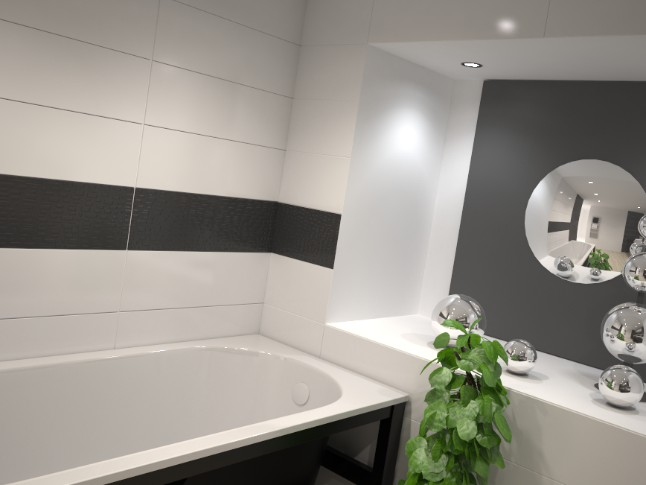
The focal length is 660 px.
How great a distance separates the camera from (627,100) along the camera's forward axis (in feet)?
10.4

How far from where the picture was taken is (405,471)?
9.83ft

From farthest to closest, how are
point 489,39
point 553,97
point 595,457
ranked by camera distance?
point 553,97 > point 489,39 > point 595,457

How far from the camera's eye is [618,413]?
2.57 metres

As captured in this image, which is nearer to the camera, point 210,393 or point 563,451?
point 563,451

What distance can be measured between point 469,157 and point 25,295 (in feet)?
7.95

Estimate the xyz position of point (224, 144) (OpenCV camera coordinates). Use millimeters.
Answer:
(-484, -479, 3216)

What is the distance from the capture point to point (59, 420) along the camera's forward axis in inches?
106

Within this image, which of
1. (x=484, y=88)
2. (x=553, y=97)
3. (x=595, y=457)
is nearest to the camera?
(x=595, y=457)

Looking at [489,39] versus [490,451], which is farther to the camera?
[489,39]

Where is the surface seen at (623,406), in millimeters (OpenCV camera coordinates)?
(1166, 635, 2608)

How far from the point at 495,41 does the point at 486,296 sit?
4.75ft

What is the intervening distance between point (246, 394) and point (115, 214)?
3.66 ft

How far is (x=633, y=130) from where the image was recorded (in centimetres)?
316

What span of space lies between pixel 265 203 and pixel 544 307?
5.07 ft

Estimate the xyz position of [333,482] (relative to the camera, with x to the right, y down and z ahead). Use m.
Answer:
(0.05, 1.17, 3.26)

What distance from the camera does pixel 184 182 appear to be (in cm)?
308

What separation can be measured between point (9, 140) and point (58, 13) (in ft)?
1.72

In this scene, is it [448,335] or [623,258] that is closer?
[448,335]

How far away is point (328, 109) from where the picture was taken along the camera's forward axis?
3.34m

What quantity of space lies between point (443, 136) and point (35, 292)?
2.36 meters

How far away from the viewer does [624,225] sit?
10.3 feet

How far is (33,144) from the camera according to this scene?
2518 mm
